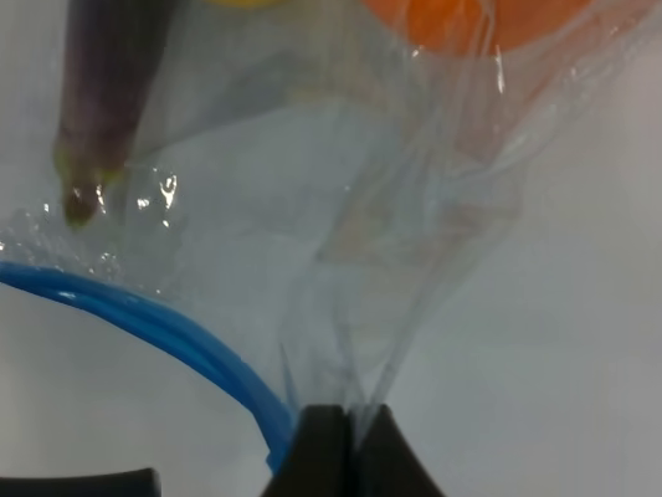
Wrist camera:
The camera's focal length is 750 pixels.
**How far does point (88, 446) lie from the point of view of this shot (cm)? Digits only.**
34.5

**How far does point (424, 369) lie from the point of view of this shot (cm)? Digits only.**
23.8

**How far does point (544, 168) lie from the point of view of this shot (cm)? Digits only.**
21.7

